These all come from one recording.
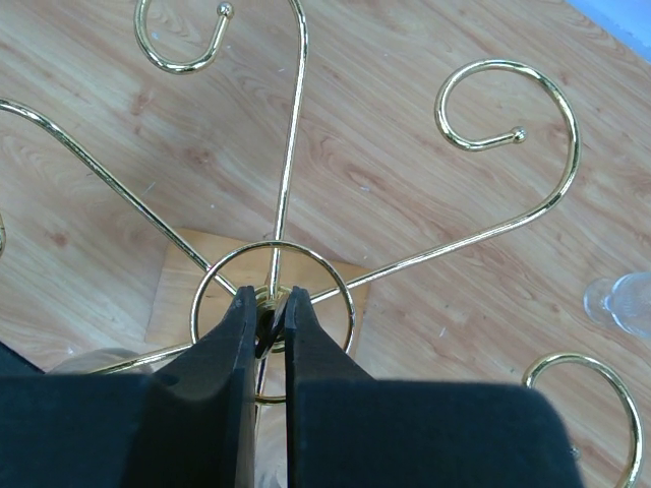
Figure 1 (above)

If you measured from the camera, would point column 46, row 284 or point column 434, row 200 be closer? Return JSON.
{"result": "point column 46, row 284"}
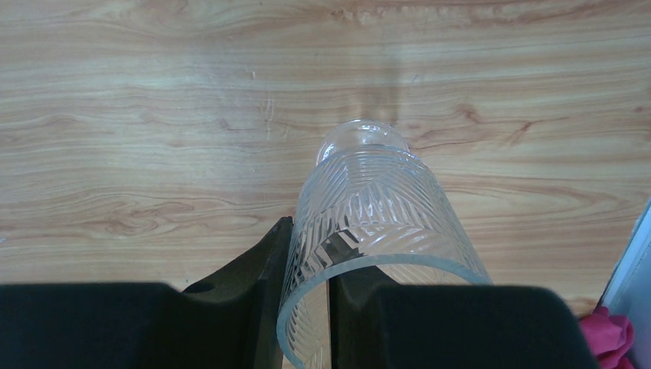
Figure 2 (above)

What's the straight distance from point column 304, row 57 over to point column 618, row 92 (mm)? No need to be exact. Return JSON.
{"result_mm": 195}
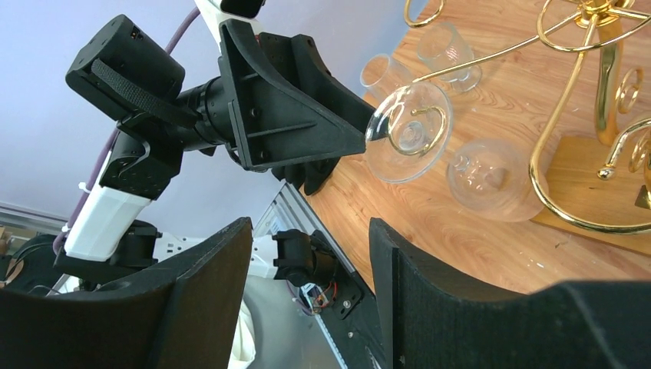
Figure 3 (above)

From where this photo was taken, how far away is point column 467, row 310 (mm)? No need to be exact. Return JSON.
{"result_mm": 48}
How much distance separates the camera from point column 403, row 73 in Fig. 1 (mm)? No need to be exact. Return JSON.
{"result_mm": 516}
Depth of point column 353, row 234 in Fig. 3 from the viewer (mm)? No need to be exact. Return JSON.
{"result_mm": 664}
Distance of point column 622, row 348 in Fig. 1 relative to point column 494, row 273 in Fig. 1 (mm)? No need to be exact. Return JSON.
{"result_mm": 178}
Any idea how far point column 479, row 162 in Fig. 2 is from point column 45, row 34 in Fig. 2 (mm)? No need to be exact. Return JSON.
{"result_mm": 287}
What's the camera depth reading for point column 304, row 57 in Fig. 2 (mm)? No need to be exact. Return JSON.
{"result_mm": 197}
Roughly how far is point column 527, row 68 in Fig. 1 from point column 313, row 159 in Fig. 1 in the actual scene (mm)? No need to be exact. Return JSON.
{"result_mm": 284}
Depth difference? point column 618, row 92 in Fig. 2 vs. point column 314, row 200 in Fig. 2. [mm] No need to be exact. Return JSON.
{"result_mm": 79}
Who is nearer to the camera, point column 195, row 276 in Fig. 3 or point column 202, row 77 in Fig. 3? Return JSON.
{"result": "point column 195, row 276 in Fig. 3"}
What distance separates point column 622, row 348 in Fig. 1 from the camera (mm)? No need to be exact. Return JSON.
{"result_mm": 529}
